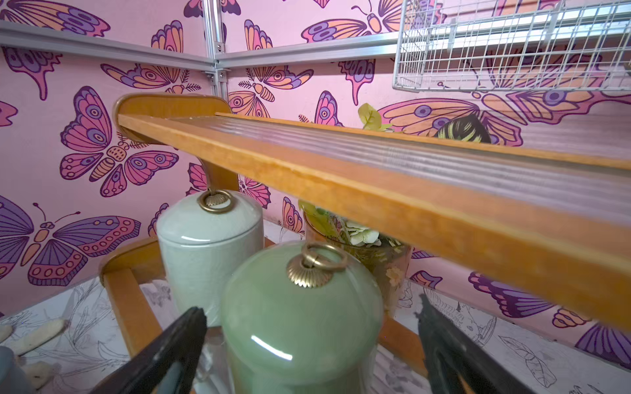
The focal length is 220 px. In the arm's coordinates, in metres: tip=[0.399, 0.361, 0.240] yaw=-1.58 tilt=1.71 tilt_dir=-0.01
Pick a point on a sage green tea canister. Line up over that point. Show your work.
Sage green tea canister: pixel (303, 305)
Where the gripper would land: (311, 319)
Offset right in the image ~ -0.003 m
Offset up in the image ~ -0.001 m
Image right, in the arm's axes = (cos(yaw), sin(yaw)) = (cos(-1.58), sin(-1.58)) = (-0.009, -1.000)
Image up, in the arm's axes = (-sin(yaw), cos(yaw)) = (1.000, -0.009)
Move = offset right * image right + offset up * image up = -0.003 * (-0.009, -1.000) + (-0.001) * (1.000, -0.009) = (-0.001, 0.003) m
Goal = tip + move = (0.399, 0.361) + (-0.001, 0.003) = (0.398, 0.364) m
Distance to move = sqrt((-0.001)**2 + 0.003**2) = 0.003 m
Already lined up (within 0.02 m)? 0.003 < 0.02, so yes
